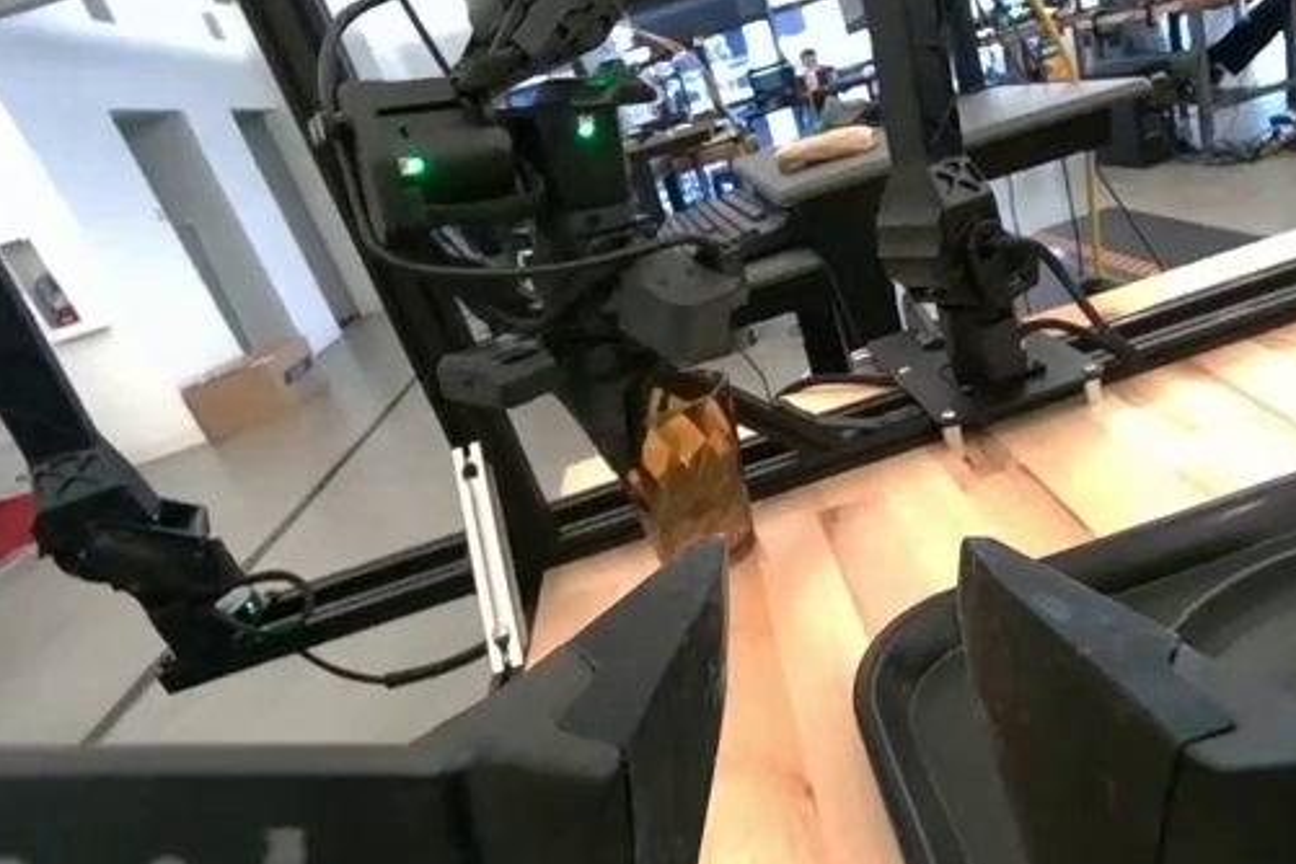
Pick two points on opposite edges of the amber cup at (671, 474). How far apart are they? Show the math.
Real size ≈ 6.9 cm
Opposite edges: (627, 483), (741, 462)
Size in pixels = sqrt((741 - 627)^2 + (483 - 462)^2) = 116 px
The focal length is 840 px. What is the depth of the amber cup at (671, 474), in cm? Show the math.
Depth = focal length * real size / size in pixels = 840 * 6.9 / 116 = 50.0 cm
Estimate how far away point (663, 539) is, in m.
0.519
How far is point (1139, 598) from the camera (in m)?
0.401
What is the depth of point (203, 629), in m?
0.592
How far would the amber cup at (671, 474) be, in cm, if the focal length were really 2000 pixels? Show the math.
Depth = focal length * real size / size in pixels = 2000 * 6.9 / 116 = 119.0 cm
